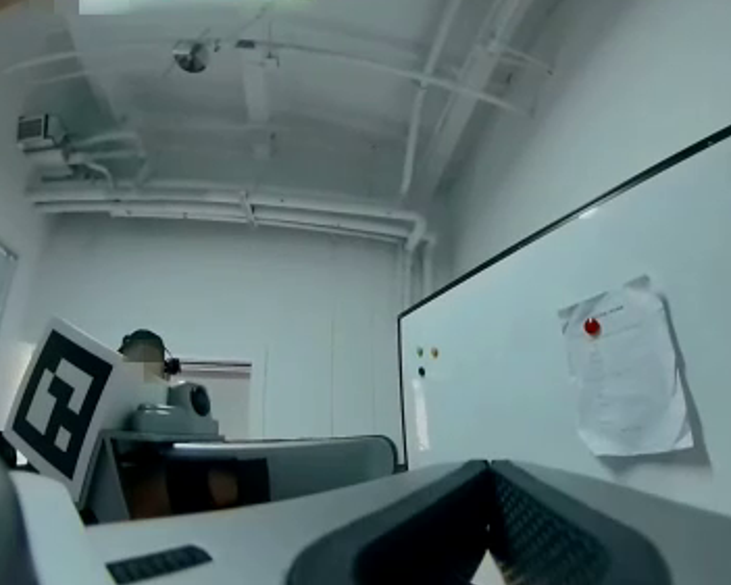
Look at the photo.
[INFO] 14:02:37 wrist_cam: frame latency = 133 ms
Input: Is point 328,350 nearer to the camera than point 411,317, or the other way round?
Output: point 411,317
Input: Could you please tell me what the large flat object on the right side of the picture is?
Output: A whiteboard
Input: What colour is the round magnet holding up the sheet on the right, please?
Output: Red
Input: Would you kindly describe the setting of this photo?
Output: It is an indoor room with white walls and exposed pipes along the ceiling.
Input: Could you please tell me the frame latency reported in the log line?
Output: 133 ms
